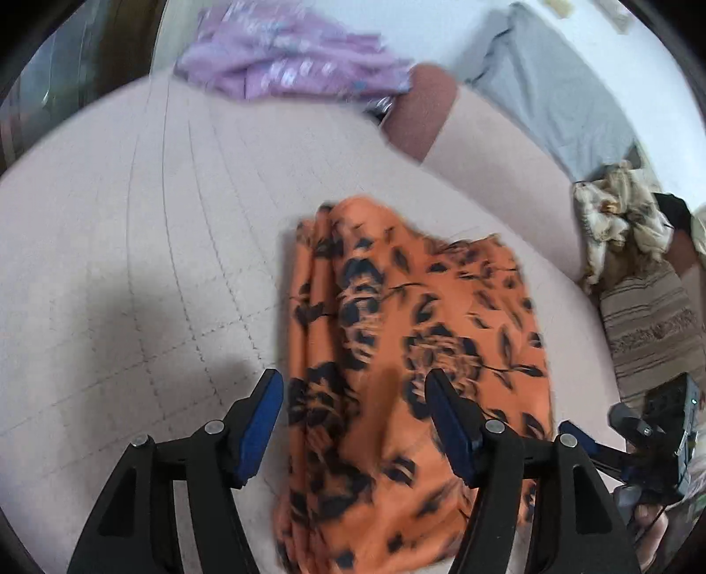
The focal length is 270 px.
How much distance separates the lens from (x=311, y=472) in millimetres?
115

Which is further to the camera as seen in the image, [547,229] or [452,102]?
[547,229]

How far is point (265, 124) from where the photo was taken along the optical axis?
30.3 cm

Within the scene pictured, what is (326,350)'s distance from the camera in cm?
14.8

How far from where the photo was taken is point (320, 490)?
0.106 meters

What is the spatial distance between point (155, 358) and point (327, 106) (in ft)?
1.595

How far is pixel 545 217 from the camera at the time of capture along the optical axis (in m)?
0.522

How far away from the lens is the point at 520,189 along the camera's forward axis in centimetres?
49.7

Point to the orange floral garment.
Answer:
(411, 353)

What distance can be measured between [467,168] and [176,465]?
62.9 cm

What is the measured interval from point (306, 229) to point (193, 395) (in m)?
0.145

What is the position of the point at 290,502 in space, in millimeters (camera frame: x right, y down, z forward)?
(-33, 108, 112)

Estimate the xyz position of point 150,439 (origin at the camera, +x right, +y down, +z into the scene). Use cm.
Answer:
(-6.3, 4.4, 5.9)

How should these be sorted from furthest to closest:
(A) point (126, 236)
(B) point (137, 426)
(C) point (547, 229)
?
(C) point (547, 229), (A) point (126, 236), (B) point (137, 426)

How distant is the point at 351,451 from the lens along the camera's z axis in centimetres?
11.5

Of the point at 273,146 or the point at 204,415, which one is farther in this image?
the point at 273,146

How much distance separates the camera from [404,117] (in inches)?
17.97

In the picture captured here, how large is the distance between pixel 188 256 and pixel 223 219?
0.047 meters

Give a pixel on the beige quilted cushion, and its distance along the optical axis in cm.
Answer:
(133, 265), 14.0 cm
